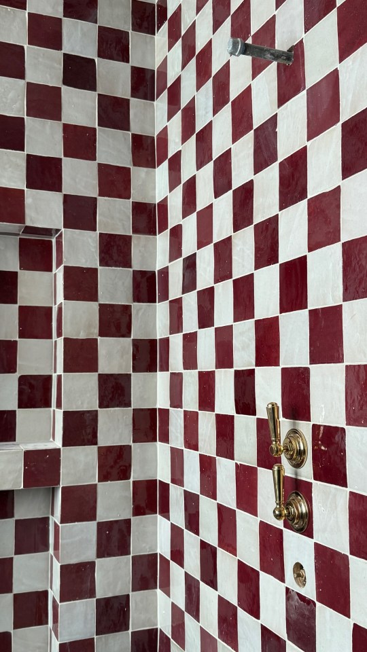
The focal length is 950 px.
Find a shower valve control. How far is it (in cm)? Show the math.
Pixel: (289, 441)
Opposite edges: (266, 405), (302, 466)
Size in pixels = sqrt((302 - 266)^2 + (466 - 405)^2) = 71 px
Actual size ≈ 11.3 cm
Distance from the camera = focal length * actual size / size in pixels = 950 * 11.3 / 71 = 151.2 cm
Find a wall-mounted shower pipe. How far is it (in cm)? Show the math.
Pixel: (259, 51)
Opposite edges: (227, 45), (292, 58)
Size in pixels = sqrt((292 - 227)^2 + (58 - 45)^2) = 66 px
Actual size ≈ 10.7 cm
Distance from the camera = focal length * actual size / size in pixels = 950 * 10.7 / 66 = 154.0 cm
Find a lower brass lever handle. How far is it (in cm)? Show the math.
Pixel: (291, 504)
Opposite edges: (273, 466), (302, 531)
Size in pixels = sqrt((302 - 273)^2 + (531 - 466)^2) = 71 px
Actual size ≈ 11.5 cm
Distance from the camera = focal length * actual size / size in pixels = 950 * 11.5 / 71 = 153.9 cm
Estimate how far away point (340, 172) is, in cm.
147.6
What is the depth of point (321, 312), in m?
1.513
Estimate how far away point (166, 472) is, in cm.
212.6
